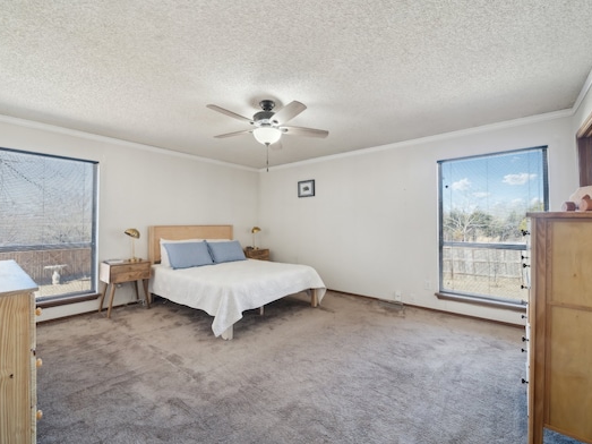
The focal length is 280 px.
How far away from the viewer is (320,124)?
3.41m

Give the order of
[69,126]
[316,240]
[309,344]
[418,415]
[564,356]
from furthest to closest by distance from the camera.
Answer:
[316,240] → [69,126] → [309,344] → [418,415] → [564,356]

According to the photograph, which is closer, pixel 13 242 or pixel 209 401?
pixel 209 401

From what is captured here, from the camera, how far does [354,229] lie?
468cm

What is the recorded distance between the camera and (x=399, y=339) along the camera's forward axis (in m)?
2.93

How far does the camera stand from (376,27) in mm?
1730

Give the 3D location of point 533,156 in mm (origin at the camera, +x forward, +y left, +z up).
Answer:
(3239, -2754, 752)

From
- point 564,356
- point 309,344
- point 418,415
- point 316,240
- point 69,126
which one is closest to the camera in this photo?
point 564,356

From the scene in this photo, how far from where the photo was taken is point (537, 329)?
141cm

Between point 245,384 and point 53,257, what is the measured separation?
3.13 m

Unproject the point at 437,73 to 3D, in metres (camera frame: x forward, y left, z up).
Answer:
(2.26, -1.14, 1.19)

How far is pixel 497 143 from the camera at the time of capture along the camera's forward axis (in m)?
3.42

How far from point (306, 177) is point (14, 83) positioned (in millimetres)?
3927

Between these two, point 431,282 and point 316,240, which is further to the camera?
point 316,240

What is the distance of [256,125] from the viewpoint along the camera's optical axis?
295cm

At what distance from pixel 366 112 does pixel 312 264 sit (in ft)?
9.86

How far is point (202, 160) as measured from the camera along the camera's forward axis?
5.08 metres

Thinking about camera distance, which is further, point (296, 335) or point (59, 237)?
point (59, 237)

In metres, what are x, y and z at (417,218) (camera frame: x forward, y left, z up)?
(4.00, -1.73, 0.05)

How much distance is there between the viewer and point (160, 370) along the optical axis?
7.60ft

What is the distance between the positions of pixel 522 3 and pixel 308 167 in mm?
3902

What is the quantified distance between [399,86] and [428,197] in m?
1.91

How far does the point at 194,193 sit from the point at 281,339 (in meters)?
3.15
